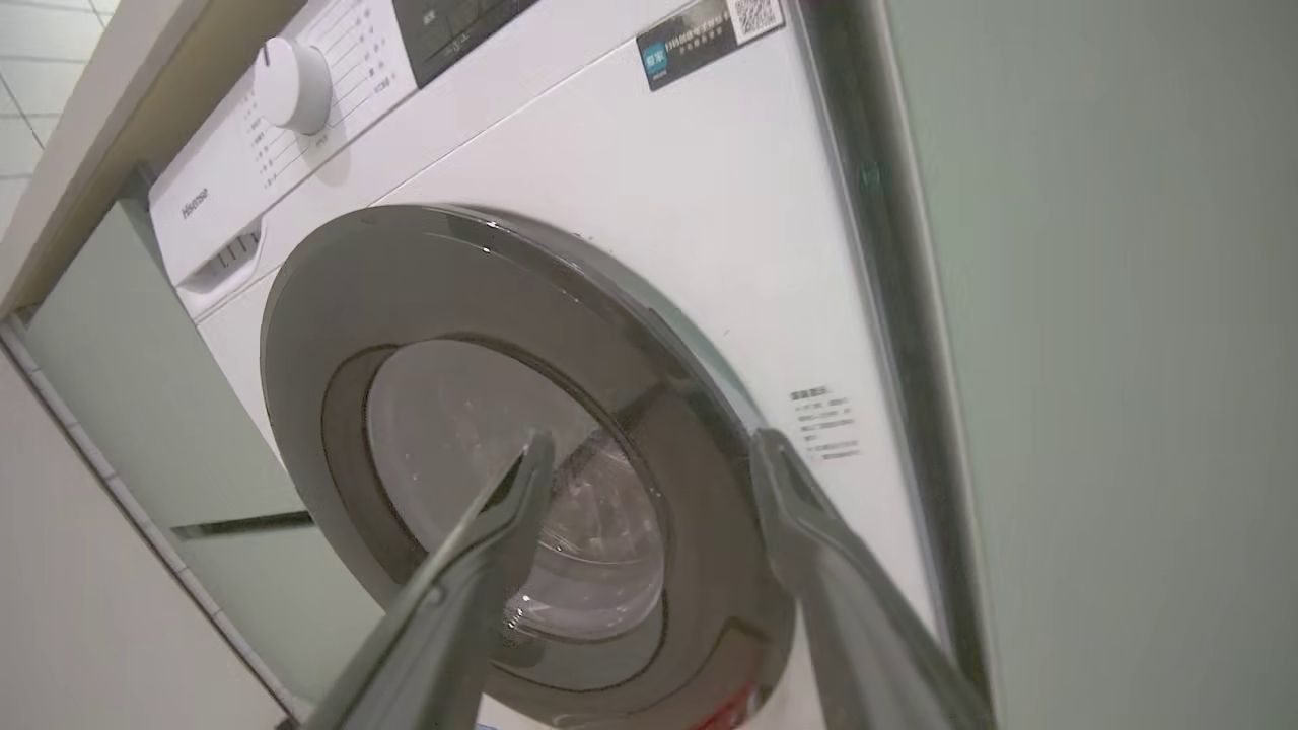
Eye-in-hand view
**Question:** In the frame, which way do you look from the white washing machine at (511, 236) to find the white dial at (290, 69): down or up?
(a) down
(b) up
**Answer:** b

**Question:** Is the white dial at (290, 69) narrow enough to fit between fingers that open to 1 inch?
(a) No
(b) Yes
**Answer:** a

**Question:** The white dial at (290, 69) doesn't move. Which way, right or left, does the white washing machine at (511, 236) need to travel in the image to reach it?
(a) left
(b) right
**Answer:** a

